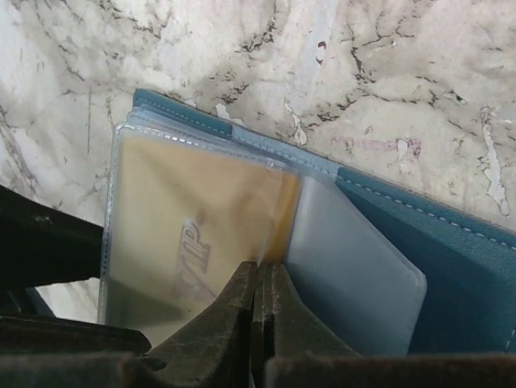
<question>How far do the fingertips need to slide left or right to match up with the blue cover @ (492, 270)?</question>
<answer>5.4 cm to the right.</answer>
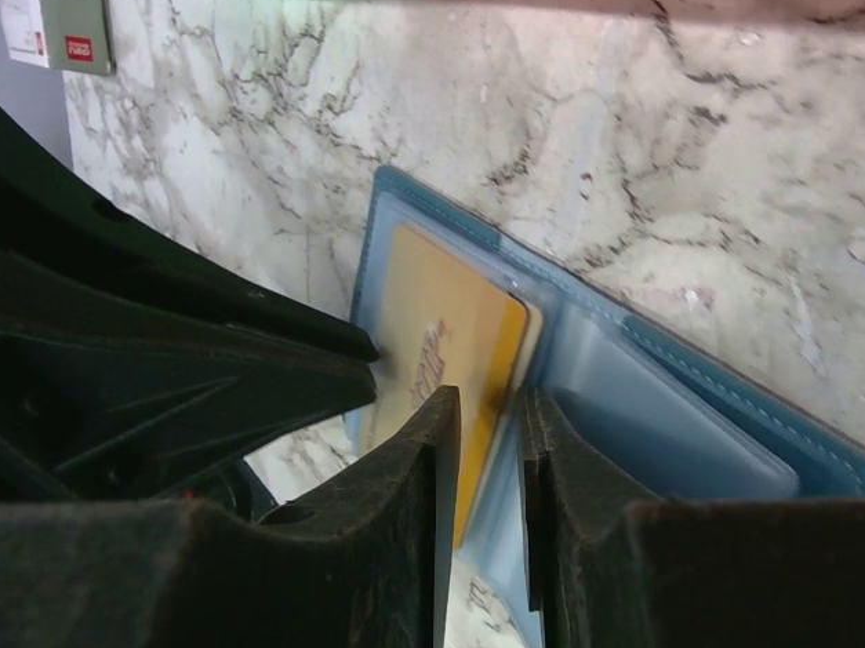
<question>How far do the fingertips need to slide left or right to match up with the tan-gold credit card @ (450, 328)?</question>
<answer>1.1 cm to the left.</answer>
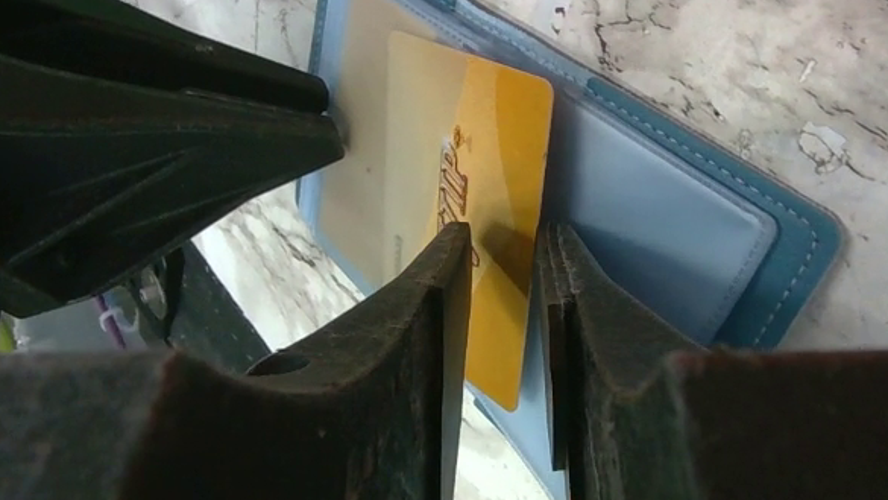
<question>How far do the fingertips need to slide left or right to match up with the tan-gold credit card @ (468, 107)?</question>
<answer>0.9 cm to the left.</answer>
